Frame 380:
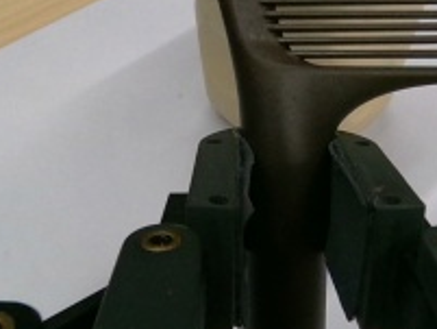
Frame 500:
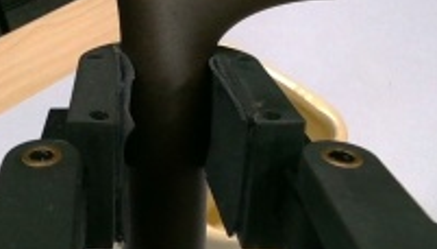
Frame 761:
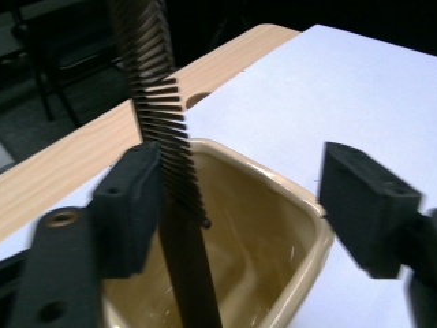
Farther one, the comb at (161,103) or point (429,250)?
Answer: the comb at (161,103)
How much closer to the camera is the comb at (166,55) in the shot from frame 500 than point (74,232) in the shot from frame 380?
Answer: 12.7 cm
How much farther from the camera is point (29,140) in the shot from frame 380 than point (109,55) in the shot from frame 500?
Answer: 16.2 cm
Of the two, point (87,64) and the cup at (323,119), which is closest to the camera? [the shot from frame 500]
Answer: point (87,64)
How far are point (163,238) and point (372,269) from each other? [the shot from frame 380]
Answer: 3.5 cm
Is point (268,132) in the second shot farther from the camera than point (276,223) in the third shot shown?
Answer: no
